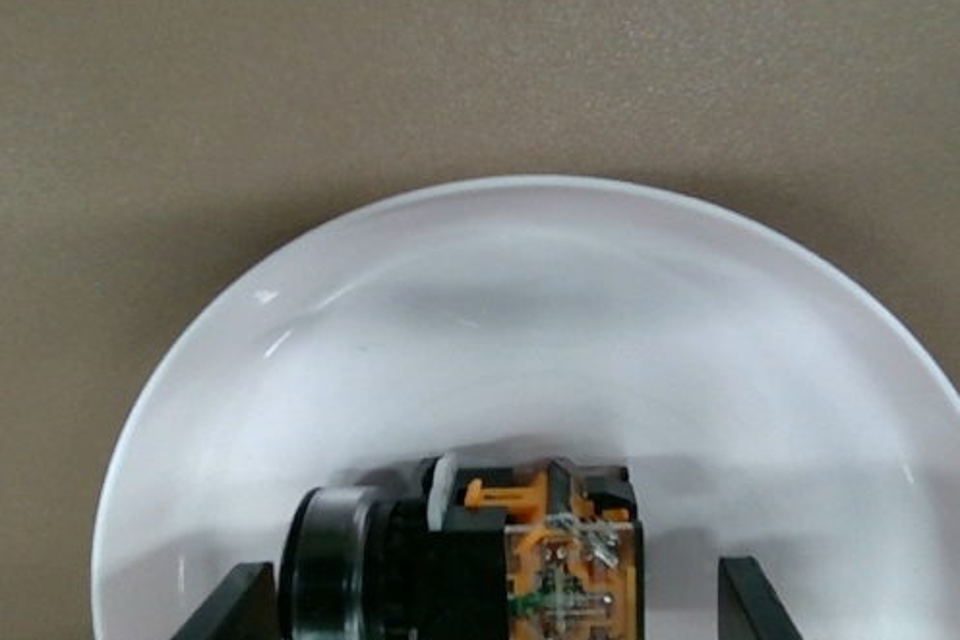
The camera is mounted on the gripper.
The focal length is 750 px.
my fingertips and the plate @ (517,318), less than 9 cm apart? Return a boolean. True
